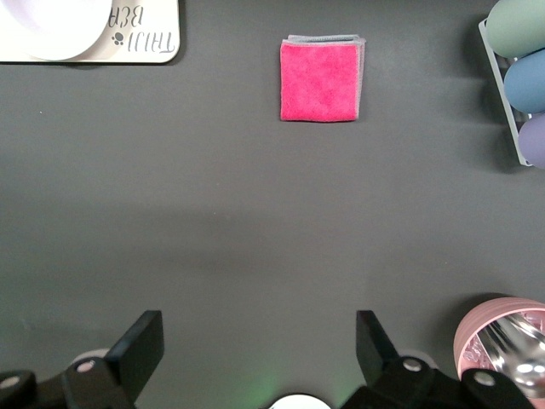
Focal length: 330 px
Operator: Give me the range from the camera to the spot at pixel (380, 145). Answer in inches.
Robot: ~20.5 inches
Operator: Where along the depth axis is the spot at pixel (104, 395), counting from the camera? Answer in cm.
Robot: ~9.0 centimetres
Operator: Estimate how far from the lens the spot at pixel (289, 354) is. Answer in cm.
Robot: ~63.0 centimetres
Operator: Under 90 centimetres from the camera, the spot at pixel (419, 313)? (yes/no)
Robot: yes
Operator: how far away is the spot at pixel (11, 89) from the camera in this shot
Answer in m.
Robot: ~0.576 metres
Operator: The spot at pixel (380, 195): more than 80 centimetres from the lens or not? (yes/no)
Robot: no
